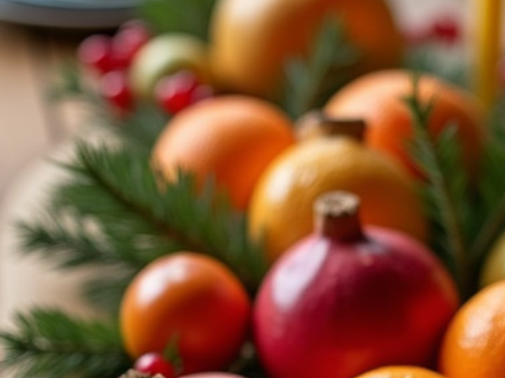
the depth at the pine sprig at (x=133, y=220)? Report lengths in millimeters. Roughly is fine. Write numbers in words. nine hundred eighty-five millimetres
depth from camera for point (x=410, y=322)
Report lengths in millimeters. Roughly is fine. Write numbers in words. eight hundred ninety millimetres
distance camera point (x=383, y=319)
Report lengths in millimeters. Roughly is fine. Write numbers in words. eight hundred eighty-four millimetres
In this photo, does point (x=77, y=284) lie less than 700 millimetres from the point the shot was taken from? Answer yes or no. no
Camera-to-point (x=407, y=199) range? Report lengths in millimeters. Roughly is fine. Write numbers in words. nine hundred seventy-five millimetres
